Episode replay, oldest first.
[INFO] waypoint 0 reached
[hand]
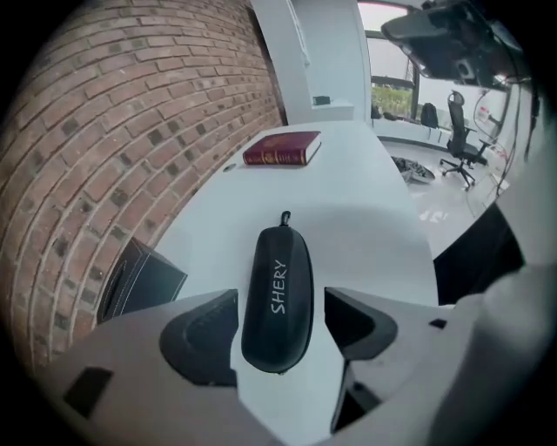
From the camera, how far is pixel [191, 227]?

298 millimeters.

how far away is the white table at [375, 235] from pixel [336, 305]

149 millimeters.

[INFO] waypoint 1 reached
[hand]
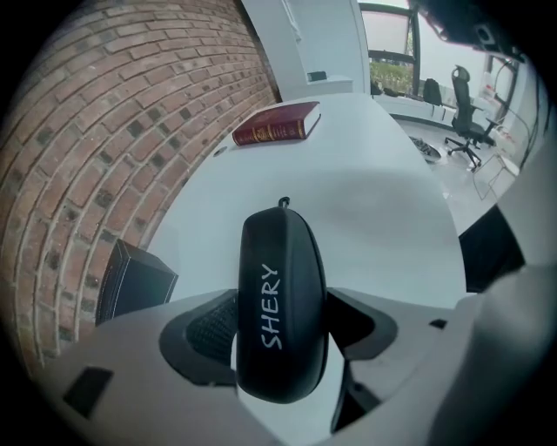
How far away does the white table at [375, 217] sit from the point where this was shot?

133 millimeters.

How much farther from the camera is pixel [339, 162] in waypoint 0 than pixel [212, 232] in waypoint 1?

96 millimeters.

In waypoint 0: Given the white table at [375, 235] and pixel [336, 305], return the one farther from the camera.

The white table at [375, 235].

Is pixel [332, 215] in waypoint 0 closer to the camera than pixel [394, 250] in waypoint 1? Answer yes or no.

No.

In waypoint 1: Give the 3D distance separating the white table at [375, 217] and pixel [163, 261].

378 millimeters.

